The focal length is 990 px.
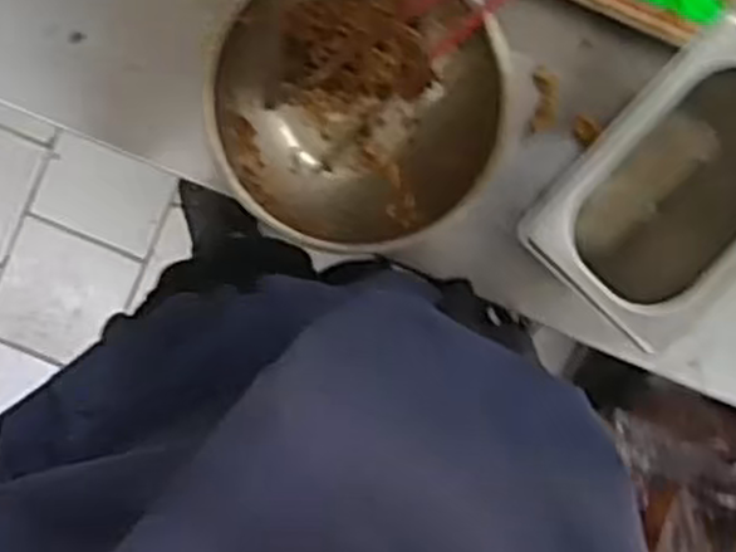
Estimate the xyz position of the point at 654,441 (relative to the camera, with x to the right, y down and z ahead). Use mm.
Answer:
(358, 204, 1270)

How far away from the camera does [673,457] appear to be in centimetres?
126.4

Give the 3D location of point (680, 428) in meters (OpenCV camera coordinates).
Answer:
(0.389, 0.187, 1.268)

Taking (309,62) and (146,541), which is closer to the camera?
(146,541)

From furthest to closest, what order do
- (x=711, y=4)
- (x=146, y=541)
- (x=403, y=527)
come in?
(x=711, y=4)
(x=403, y=527)
(x=146, y=541)

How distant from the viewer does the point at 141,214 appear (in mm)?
1583

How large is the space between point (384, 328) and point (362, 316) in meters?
0.014

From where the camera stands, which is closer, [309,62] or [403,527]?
[403,527]

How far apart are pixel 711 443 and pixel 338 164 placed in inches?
30.02

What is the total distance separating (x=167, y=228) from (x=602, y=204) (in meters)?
1.011

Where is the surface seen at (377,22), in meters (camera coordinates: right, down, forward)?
(0.006, -0.176, 0.670)

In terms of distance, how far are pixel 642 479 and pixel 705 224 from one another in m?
0.650

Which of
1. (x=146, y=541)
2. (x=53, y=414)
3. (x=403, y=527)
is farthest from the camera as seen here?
(x=53, y=414)

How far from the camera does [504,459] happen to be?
1.506ft

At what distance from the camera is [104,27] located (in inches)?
28.81

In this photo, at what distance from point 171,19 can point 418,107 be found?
19.4cm

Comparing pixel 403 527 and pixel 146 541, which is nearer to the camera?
pixel 146 541

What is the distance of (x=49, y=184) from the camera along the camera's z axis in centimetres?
157.7

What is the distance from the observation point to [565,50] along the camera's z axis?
72.1cm

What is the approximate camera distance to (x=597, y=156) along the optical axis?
1.883 ft

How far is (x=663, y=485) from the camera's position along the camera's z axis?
1266 millimetres

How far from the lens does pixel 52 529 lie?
305 millimetres

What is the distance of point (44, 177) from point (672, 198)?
1155mm
